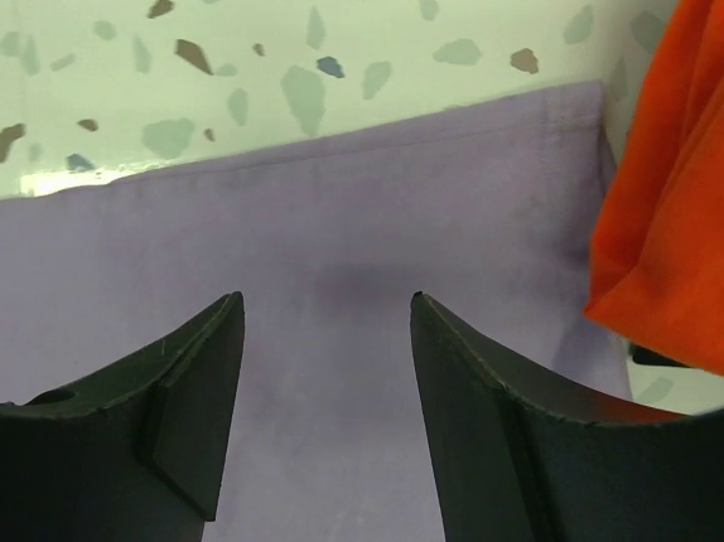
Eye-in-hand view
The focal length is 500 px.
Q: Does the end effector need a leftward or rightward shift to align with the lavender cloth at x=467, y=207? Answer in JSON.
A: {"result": "right"}
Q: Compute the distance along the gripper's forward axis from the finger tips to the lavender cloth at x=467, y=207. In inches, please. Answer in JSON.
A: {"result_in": 2.1}
